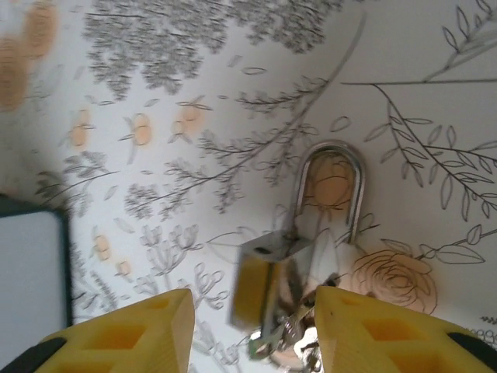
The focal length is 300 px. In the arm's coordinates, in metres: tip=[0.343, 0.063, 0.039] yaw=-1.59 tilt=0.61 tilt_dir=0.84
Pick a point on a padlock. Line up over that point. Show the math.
Padlock: at (268, 287)
Where the gripper would land: (257, 299)
Error right in the picture ≈ 0.003 m
Error up in the picture ≈ 0.005 m
Picture right, in the arm's axes = (cos(yaw), sin(yaw)) = (cos(-1.59), sin(-1.59)) = (-0.019, -1.000)
Picture up, in the arm's axes = (-sin(yaw), cos(yaw)) = (1.000, -0.019)
Move = error right * picture right + error up * picture up = 0.003 * (-0.019, -1.000) + 0.005 * (1.000, -0.019) = (0.005, -0.003) m
Goal = tip + move = (0.343, 0.063) + (0.005, -0.003) = (0.348, 0.060) m
Length of the move = sqrt(0.005^2 + (-0.003)^2) = 0.006 m
Lined up before moving (within 0.02 m)? 0.006 < 0.02, so yes
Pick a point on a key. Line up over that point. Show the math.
Key: at (284, 346)
Where the gripper would land: (257, 299)
Error right in the picture ≈ -0.001 m
Error up in the picture ≈ -0.029 m
Picture right, in the arm's axes = (cos(yaw), sin(yaw)) = (cos(-1.59), sin(-1.59)) = (-0.019, -1.000)
Picture up, in the arm's axes = (-sin(yaw), cos(yaw)) = (1.000, -0.019)
Move = error right * picture right + error up * picture up = -0.001 * (-0.019, -1.000) + (-0.029) * (1.000, -0.019) = (-0.029, 0.002) m
Goal = tip + move = (0.343, 0.063) + (-0.029, 0.002) = (0.314, 0.065) m
Length of the move = sqrt((-0.029)^2 + 0.002^2) = 0.029 m
Lined up before moving (within 0.02 m)? 0.029 >= 0.02, so no
